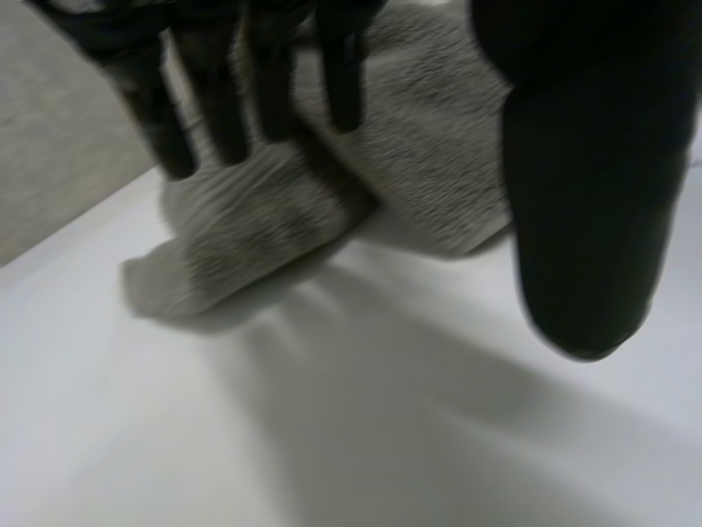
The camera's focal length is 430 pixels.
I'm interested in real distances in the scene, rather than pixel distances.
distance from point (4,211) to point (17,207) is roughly 1.6 cm
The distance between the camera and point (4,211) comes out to 57.8 cm.
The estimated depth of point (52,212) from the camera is 61.0 cm.
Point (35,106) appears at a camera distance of 57.1 cm.
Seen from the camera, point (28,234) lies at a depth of 59.8 cm.
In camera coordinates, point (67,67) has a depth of 58.1 cm.
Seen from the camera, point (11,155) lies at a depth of 56.8 cm.
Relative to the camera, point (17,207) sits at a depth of 58.5 cm.
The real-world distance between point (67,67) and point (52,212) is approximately 20.0 cm.
